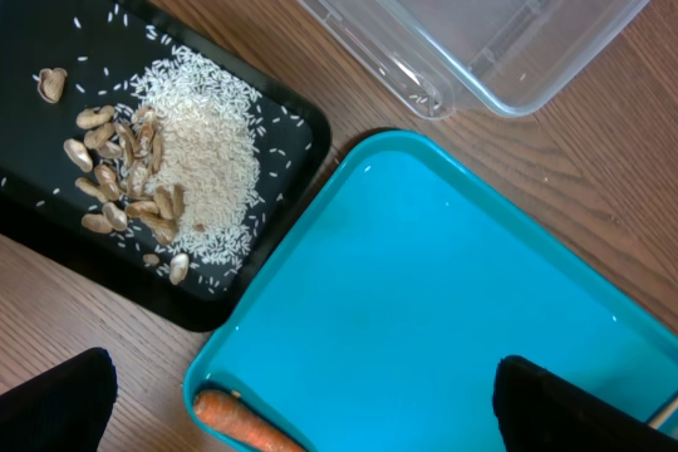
The gripper's remaining advance to be level with the carrot is 16.1 cm.
In the photo, the carrot is found to the left of the gripper.
The lateral move that lines the hand up with the teal serving tray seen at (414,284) is 9.1 cm right.
According to the wrist camera, the carrot sits relative to the claw's center line at 21.2 cm down.
Ignoring sideways offset, the teal serving tray is ahead of the fingertips along the gripper's axis by 21.4 cm.
